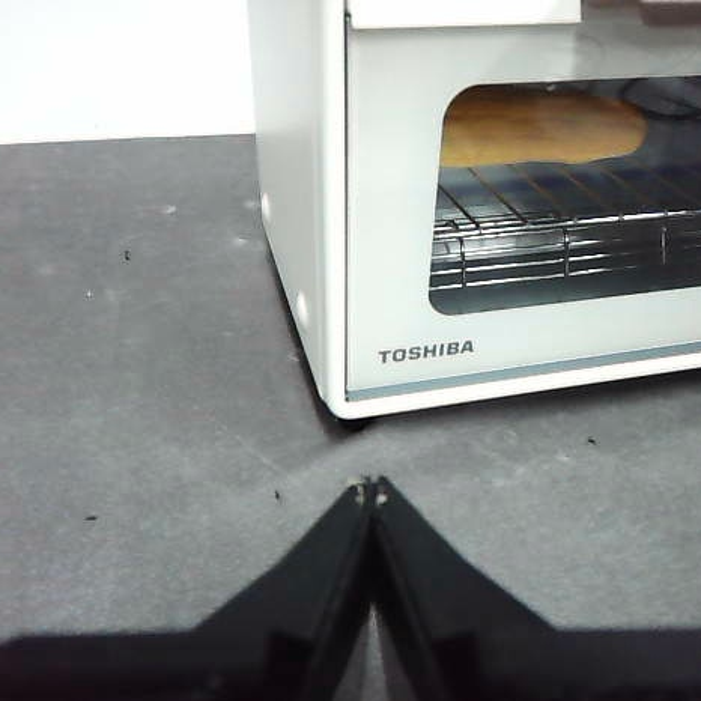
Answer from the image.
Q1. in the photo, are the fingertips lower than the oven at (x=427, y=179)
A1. Yes

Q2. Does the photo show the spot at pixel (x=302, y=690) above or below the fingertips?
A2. Below

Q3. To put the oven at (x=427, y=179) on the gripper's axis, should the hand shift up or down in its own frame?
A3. Up

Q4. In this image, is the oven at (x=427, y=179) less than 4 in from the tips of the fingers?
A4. No

